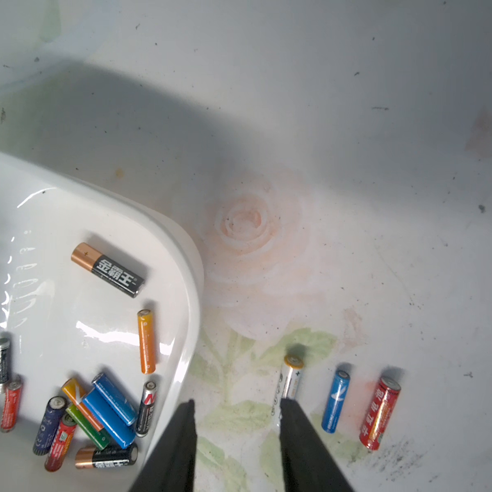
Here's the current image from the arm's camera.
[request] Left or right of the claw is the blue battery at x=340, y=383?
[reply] Right, as far as I can tell.
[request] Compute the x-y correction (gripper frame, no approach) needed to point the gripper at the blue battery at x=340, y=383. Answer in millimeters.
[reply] The alignment correction needed for the blue battery at x=340, y=383 in the gripper's own frame is 77 mm to the right and 75 mm down.
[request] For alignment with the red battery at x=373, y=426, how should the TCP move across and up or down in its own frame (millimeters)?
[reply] To center the red battery at x=373, y=426 on the tool axis, the gripper moves 101 mm to the right and 102 mm down.
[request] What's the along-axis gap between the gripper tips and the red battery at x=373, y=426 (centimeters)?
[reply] 6.2 cm.
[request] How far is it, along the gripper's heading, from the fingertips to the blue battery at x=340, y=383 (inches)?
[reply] 2.9 in along the approach axis.
